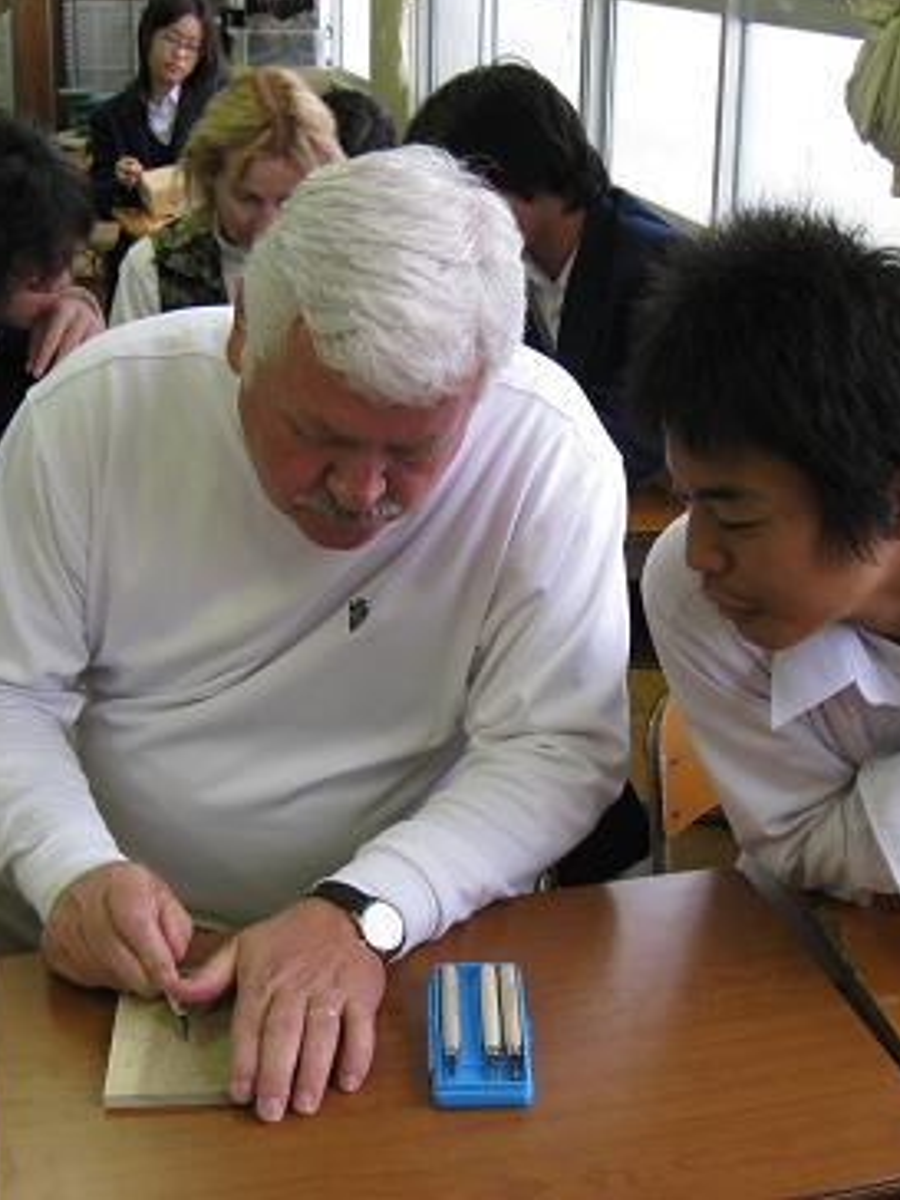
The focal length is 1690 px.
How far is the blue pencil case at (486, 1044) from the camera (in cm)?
114.5
